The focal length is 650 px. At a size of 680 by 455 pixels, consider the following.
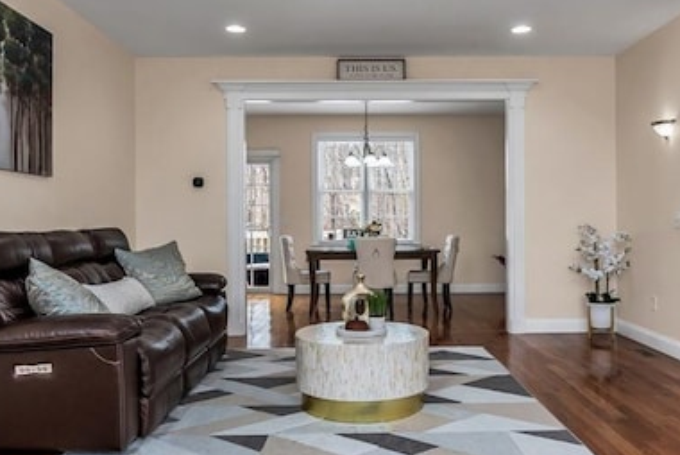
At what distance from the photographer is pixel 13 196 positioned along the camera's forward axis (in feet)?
13.3

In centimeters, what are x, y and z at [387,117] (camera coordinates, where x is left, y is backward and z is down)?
(-70, -946, -160)

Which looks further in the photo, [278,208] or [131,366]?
[278,208]

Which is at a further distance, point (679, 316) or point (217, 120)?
point (217, 120)

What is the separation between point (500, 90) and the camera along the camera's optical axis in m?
5.99

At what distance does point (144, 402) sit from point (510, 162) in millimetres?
4159

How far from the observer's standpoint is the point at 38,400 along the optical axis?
288 centimetres

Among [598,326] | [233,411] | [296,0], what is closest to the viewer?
[233,411]

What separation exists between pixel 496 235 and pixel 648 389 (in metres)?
5.73

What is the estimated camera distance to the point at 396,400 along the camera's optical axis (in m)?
3.32

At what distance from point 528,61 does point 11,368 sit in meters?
4.94

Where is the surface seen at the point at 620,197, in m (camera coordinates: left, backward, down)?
(-2.59, -5.88, -0.27)

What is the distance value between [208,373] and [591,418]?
8.17 ft

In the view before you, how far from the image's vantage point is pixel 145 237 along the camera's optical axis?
6142 mm

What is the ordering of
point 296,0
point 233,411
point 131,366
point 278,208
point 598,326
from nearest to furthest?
1. point 131,366
2. point 233,411
3. point 296,0
4. point 598,326
5. point 278,208

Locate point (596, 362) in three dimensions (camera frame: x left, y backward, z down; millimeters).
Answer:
(-1898, -4684, 999)

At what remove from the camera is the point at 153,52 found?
596 centimetres

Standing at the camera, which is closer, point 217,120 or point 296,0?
point 296,0

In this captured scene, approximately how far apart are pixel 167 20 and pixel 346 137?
15.7 ft

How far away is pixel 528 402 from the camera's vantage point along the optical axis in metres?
3.68

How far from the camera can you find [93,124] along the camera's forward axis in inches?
207

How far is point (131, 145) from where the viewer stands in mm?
6042

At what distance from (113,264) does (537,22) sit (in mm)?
3610
